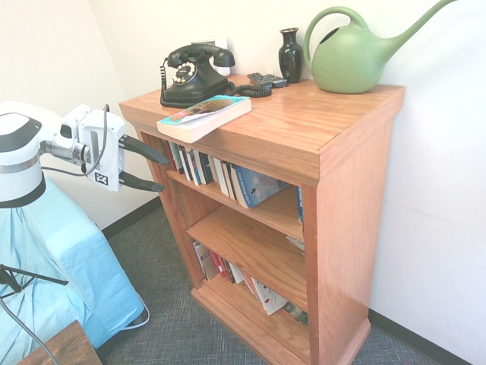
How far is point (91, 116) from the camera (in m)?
0.559
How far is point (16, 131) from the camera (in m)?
0.523
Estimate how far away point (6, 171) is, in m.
0.535
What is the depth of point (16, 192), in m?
0.570
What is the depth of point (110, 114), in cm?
57.4
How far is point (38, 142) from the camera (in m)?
0.565
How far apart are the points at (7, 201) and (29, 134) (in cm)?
14.6
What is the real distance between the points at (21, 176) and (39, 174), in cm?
3.7
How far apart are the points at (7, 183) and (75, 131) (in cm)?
15.3
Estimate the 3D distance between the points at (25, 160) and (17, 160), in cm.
1.3
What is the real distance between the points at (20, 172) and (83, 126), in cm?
14.0
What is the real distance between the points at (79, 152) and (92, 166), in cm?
4.7
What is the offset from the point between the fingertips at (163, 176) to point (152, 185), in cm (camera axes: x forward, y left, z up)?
2.5, 3.2, -2.0
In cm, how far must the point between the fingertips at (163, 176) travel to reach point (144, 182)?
5.6
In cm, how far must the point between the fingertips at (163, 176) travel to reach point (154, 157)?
5.6
